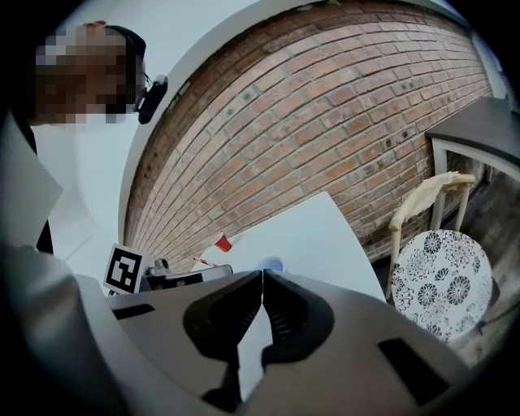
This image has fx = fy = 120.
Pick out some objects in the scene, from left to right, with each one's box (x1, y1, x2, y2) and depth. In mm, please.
- red cup: [212, 232, 232, 253], 533 mm
- blue cup: [255, 257, 284, 271], 220 mm

